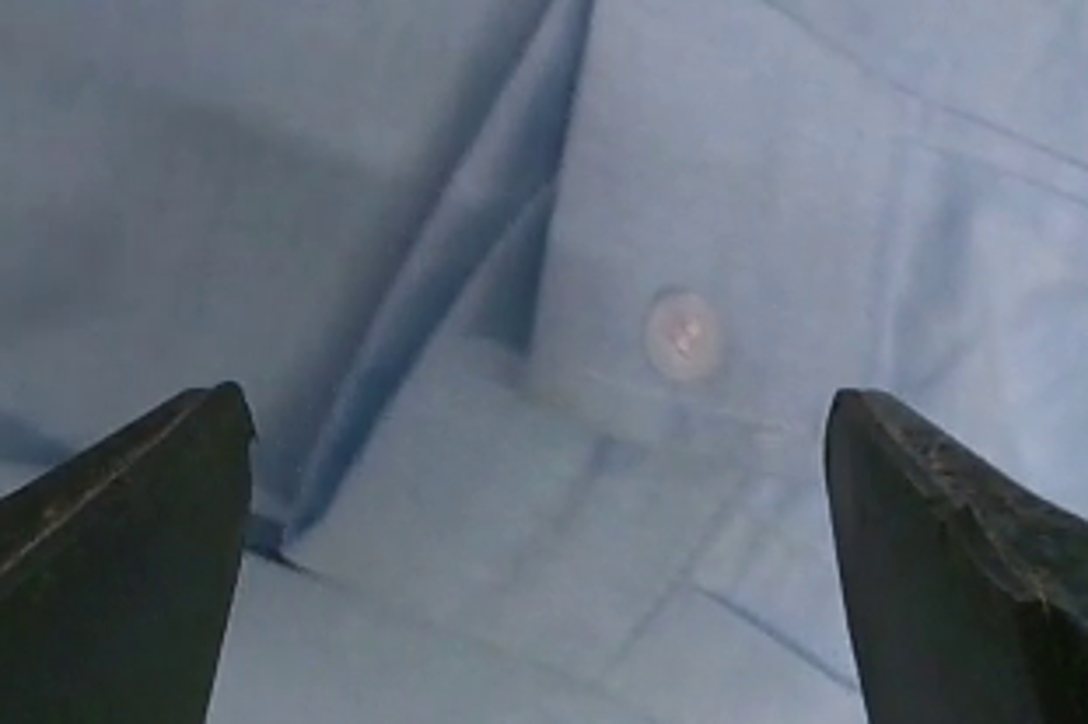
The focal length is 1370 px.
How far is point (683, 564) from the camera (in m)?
0.204
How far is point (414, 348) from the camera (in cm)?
18.1
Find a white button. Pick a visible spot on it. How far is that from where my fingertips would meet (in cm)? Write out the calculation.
Where the fingertips would meet: pixel (536, 417), depth ≈ 14.9 cm
White button: pixel (683, 334), depth ≈ 19.7 cm
Ahead = object depth − fingertip depth = 19.7 − 14.9 = 4.8 cm
Right of the fingertips ≈ 1.9 cm
Down from the fingertips ≈ -0.7 cm
Straight-line distance = √(ahead² + right² + down²) = √(4.8² + 1.9² + (-0.7)²) = 5.2 cm
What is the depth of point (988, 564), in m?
0.093
